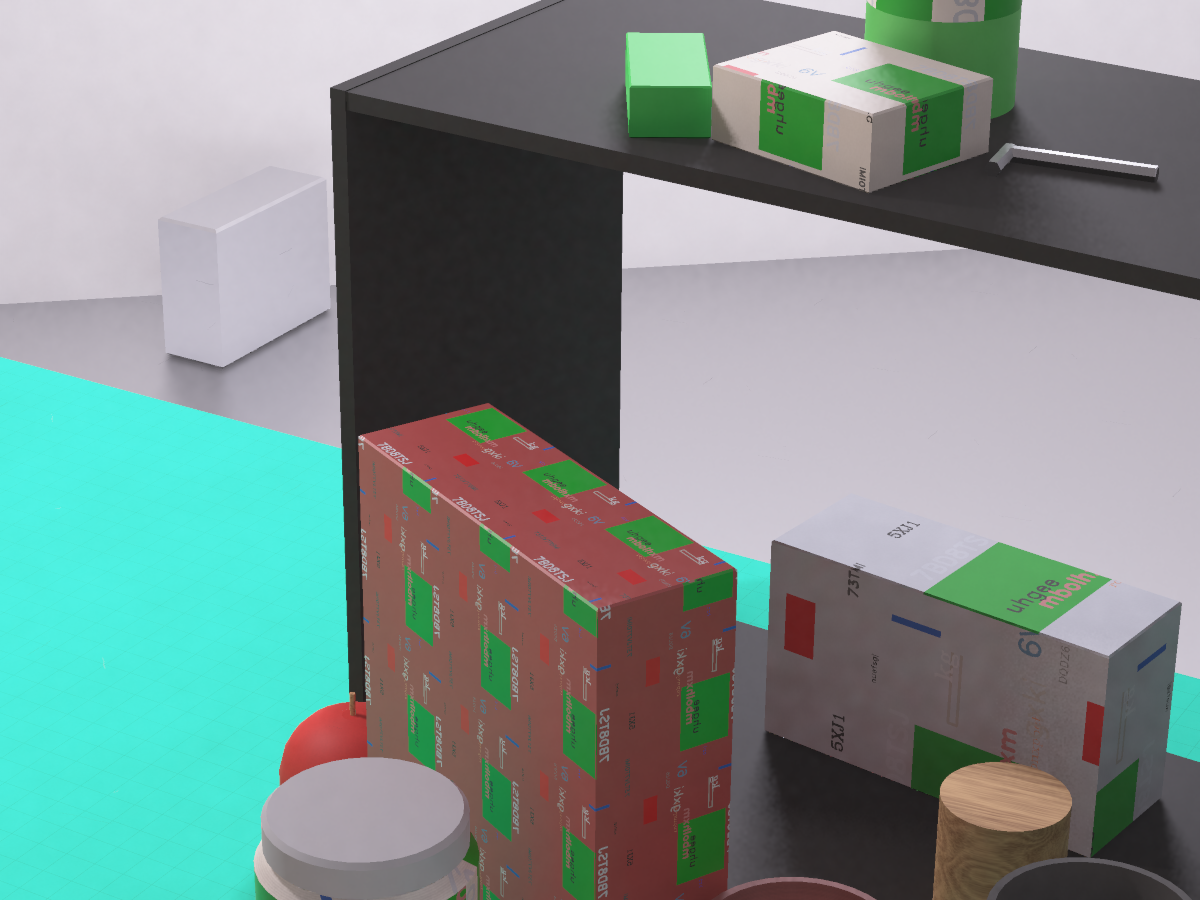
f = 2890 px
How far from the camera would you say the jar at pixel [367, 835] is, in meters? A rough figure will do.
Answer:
Around 1.0m.
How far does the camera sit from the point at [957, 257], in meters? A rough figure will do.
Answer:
Around 4.3m.
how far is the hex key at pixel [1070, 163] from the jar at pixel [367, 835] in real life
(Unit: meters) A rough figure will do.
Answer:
Around 0.4m.
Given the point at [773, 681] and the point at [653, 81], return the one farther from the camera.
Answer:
The point at [773, 681].
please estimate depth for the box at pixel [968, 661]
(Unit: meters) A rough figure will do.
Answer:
Around 1.2m.
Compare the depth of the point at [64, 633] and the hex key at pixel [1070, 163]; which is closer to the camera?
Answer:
The hex key at pixel [1070, 163].
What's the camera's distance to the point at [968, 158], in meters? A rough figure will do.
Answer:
Around 1.1m.
